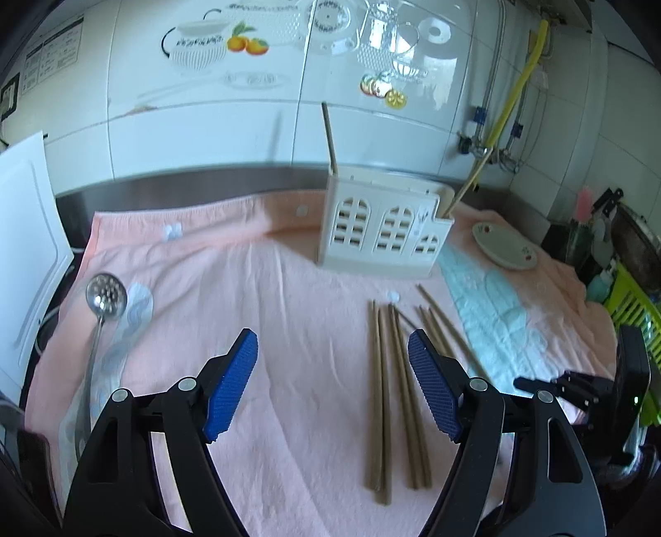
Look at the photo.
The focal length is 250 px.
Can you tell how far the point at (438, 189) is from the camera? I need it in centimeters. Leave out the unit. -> 36.4
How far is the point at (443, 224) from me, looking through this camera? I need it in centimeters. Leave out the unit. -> 34.3
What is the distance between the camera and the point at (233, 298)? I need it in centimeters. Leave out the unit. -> 30.2
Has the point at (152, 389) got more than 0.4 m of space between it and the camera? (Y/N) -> N
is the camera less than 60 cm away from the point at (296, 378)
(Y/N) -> Y
